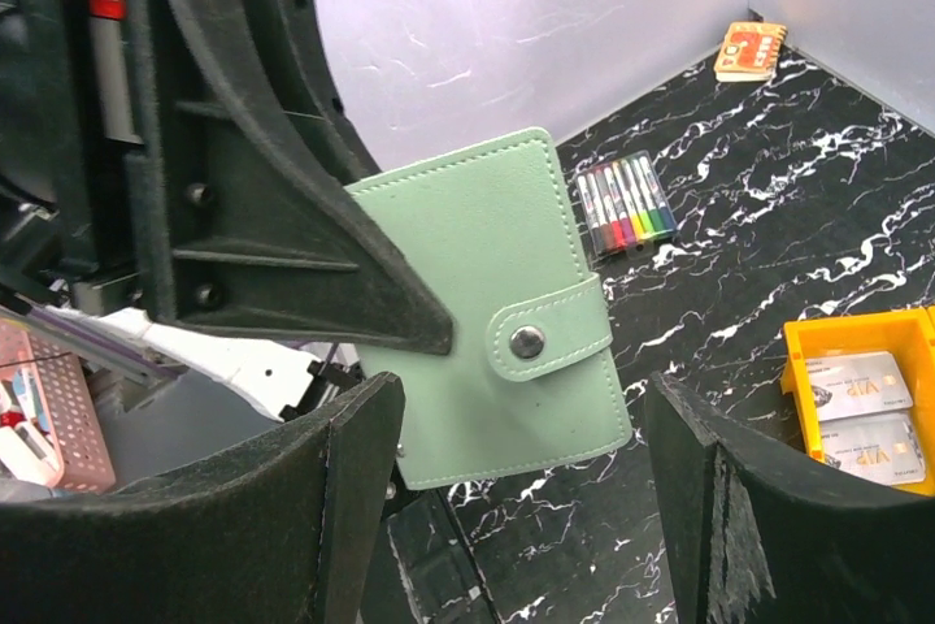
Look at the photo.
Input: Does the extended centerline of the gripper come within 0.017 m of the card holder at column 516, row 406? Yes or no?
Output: No
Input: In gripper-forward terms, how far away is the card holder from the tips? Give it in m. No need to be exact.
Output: 0.01
